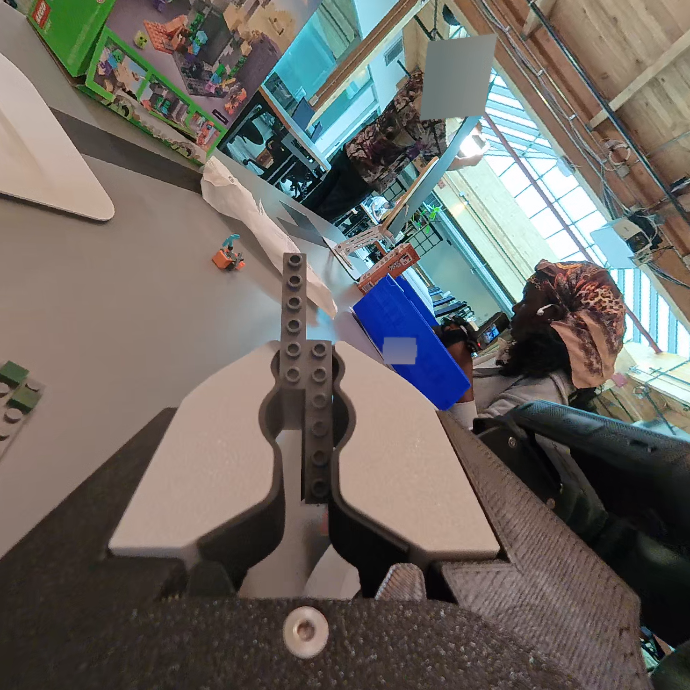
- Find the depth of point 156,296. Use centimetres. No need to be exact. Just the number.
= 25
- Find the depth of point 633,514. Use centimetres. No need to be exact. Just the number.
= 16
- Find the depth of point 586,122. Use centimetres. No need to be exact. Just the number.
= 460
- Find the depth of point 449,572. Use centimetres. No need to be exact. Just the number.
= 6
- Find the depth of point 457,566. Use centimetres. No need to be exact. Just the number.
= 6
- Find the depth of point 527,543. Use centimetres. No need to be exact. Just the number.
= 7
